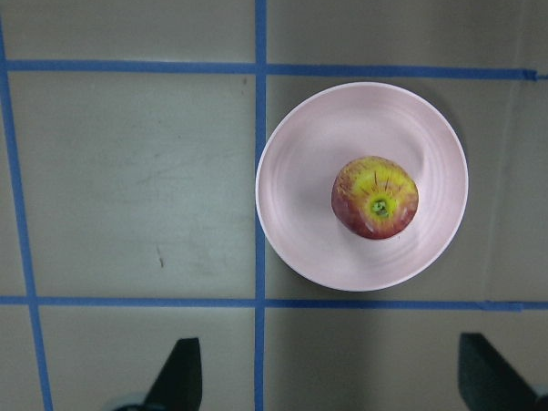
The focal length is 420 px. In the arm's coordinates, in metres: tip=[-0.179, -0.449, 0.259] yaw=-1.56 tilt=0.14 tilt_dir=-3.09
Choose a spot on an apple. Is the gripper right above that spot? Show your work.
Apple: at (375, 194)
Where the gripper would land: (304, 188)
Offset right in the picture ≈ 0.055 m
Offset up in the picture ≈ 0.010 m
Picture right, in the arm's axes = (cos(yaw), sin(yaw)) = (cos(-1.56), sin(-1.56)) = (0.011, -1.000)
Picture up, in the arm's axes = (-sin(yaw), cos(yaw)) = (1.000, 0.011)
Move = offset right × picture right + offset up × picture up = 0.055 × (0.011, -1.000) + 0.010 × (1.000, 0.011) = (0.011, -0.055) m
Target = tip + move = (-0.179, -0.449) + (0.011, -0.055) = (-0.168, -0.504) m
Distance to move = √(0.011² + (-0.055)²) = 0.056 m
Lined up (within 0.02 m)? 0.056 ≥ 0.02, so no
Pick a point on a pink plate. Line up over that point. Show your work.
Pink plate: at (350, 121)
Where the gripper would land: (304, 188)
Offset right in the picture ≈ 0.044 m
Offset up in the picture ≈ 0.065 m
Picture right, in the arm's axes = (cos(yaw), sin(yaw)) = (cos(-1.56), sin(-1.56)) = (0.011, -1.000)
Picture up, in the arm's axes = (-sin(yaw), cos(yaw)) = (1.000, 0.011)
Move = offset right × picture right + offset up × picture up = 0.044 × (0.011, -1.000) + 0.065 × (1.000, 0.011) = (0.065, -0.043) m
Target = tip + move = (-0.179, -0.449) + (0.065, -0.043) = (-0.114, -0.492) m
Distance to move = √(0.065² + (-0.043)²) = 0.078 m
Lined up to begin with (within 0.02 m)? 0.078 ≥ 0.02, so no
